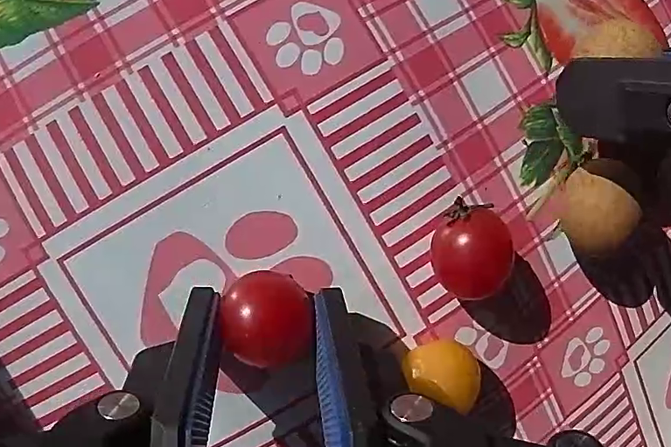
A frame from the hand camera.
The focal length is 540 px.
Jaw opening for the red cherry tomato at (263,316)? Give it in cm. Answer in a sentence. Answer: The span of the red cherry tomato at (263,316) from edge to edge is 1.9 centimeters.
